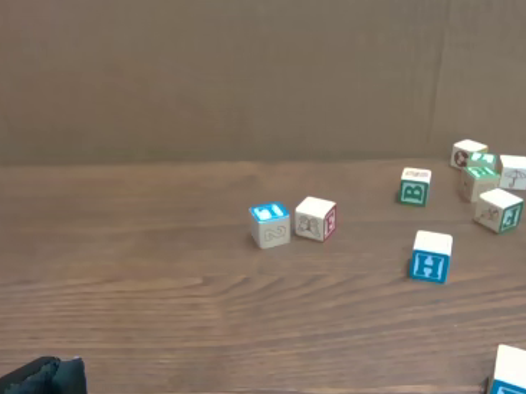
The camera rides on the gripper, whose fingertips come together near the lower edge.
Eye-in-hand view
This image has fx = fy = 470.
**Report the distance the lettered cube @ column 519, row 383 lies ahead of the fingertips along the gripper's heading.**
Roughly 12.4 centimeters

**How far across, left or right, is the lettered cube @ column 519, row 383 from the jaws?**
Right: 12.5 centimeters

